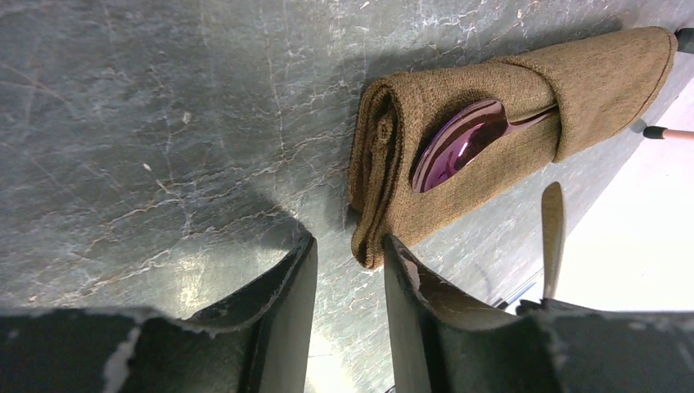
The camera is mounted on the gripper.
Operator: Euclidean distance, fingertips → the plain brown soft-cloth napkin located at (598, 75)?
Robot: about 15.4cm
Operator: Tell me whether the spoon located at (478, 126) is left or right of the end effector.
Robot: right
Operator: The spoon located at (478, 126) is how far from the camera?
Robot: about 12.9cm
